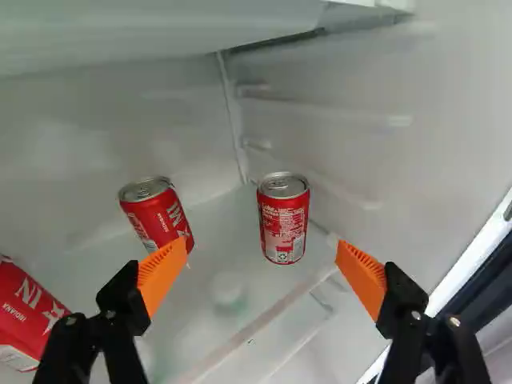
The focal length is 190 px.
The width across the red can at (283, 192) works out to 0.050 m.
By my estimate, the fridge at (376, 99) is 0.163 m from the camera.
The actual distance between the red can at (283, 192) and the fridge at (376, 99) is close to 0.113 m.
